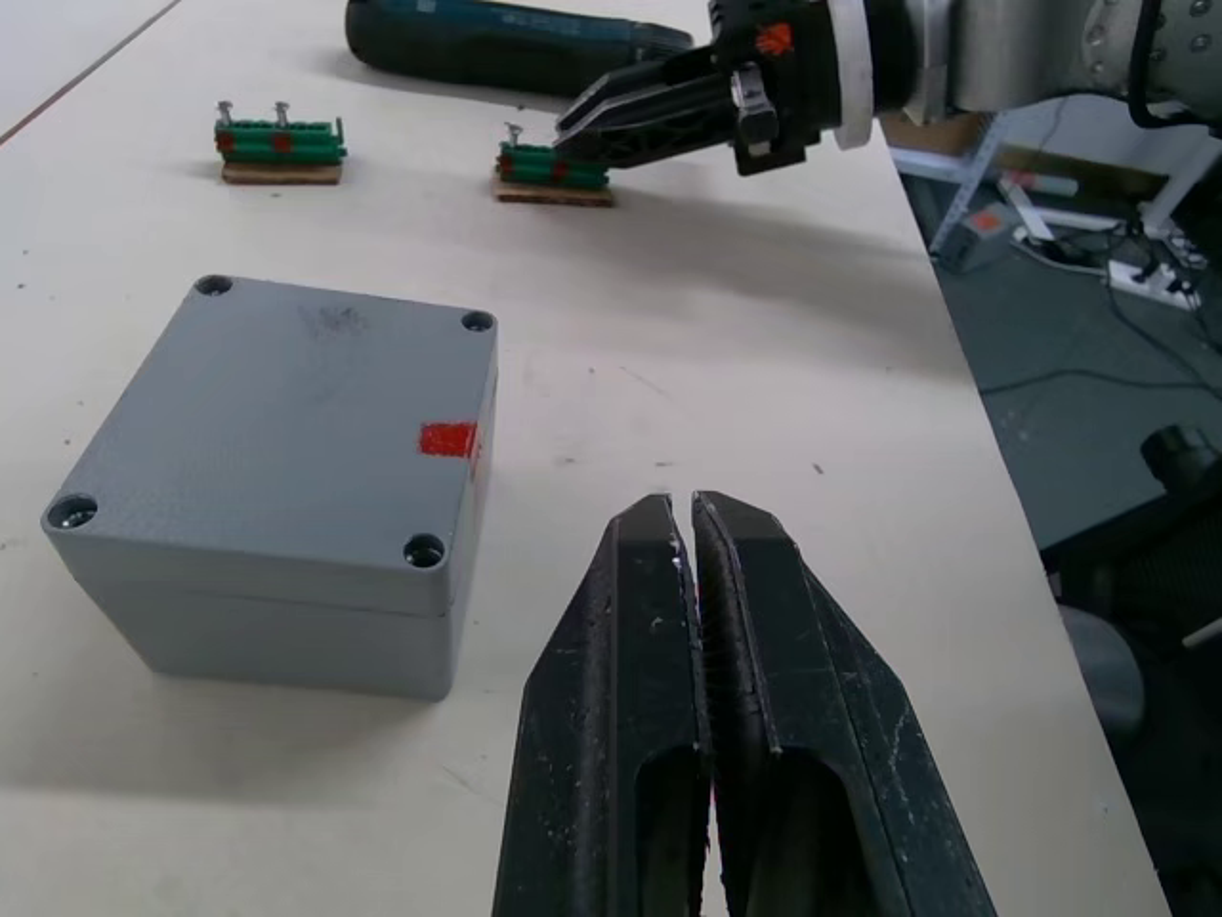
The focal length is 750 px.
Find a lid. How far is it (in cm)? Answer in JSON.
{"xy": [285, 411], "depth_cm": 15.3}
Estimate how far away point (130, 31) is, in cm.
35.3
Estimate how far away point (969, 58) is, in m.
0.281
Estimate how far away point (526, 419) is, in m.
0.235
